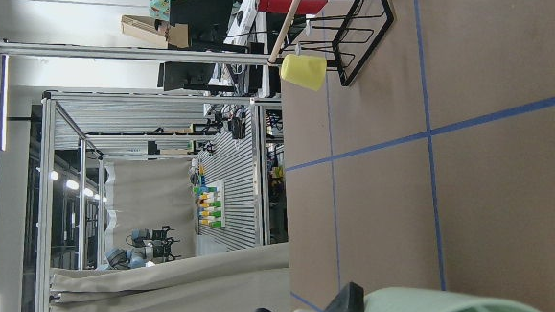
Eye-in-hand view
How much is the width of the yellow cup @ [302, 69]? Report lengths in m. About 0.064 m.
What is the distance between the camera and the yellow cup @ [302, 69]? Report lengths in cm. About 95.2 cm.
